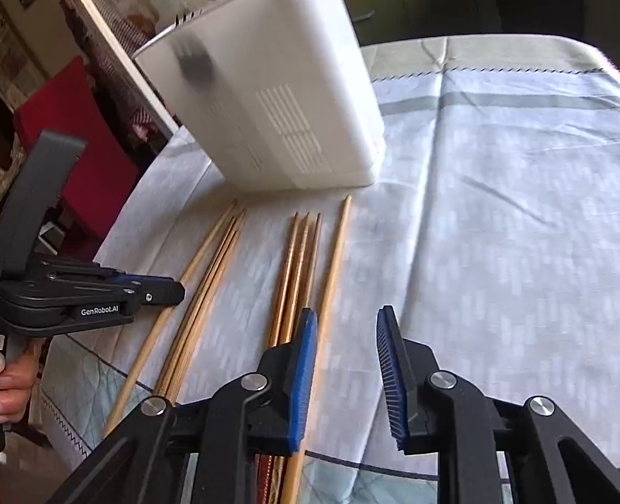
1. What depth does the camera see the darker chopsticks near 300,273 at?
Estimated at 21.6 centimetres.
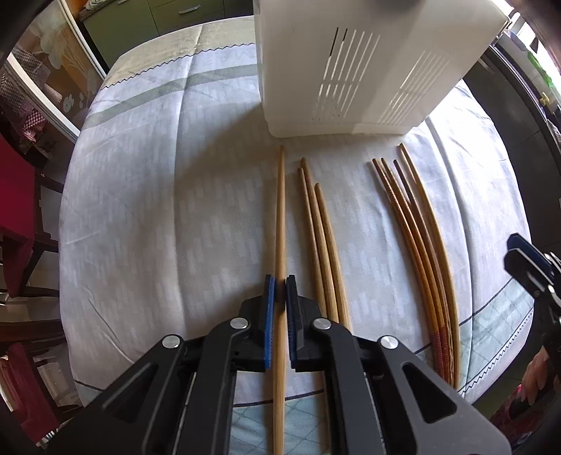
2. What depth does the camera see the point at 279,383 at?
Estimated at 11.4 centimetres.
